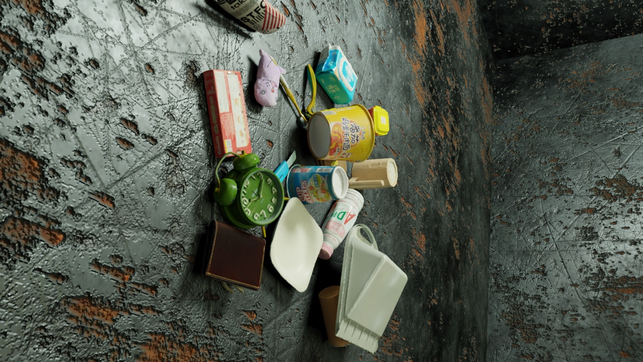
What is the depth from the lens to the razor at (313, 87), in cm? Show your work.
Edges: (311, 65), (310, 117)
Physical span across the view ≈ 12.2 cm
Apparent span = sqrt((311 - 310)^2 + (117 - 65)^2) = 52 px
Focal length ≈ 460 px
Depth = focal length * physical span / apparent span = 460 * 12.2 / 52 = 107.9 cm
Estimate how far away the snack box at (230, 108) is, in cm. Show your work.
Edges: (221, 70), (233, 152)
Physical span across the view ≈ 14.8 cm
Apparent span = sqrt((233 - 221)^2 + (152 - 70)^2) = 83 px
Depth = focal length * physical span / apparent span = 460 * 14.8 / 83 = 82.0 cm
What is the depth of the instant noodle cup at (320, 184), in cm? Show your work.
Edges: (284, 184), (348, 186)
Physical span across the view ≈ 13.8 cm
Apparent span = sqrt((348 - 284)^2 + (186 - 184)^2) = 64 px
Depth = focal length * physical span / apparent span = 460 * 13.8 / 64 = 99.2 cm
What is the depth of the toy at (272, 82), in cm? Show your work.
Edges: (269, 55), (262, 106)
Physical span across the view ≈ 10.3 cm
Apparent span = sqrt((269 - 262)^2 + (106 - 55)^2) = 51 px
Depth = focal length * physical span / apparent span = 460 * 10.3 / 51 = 92.9 cm
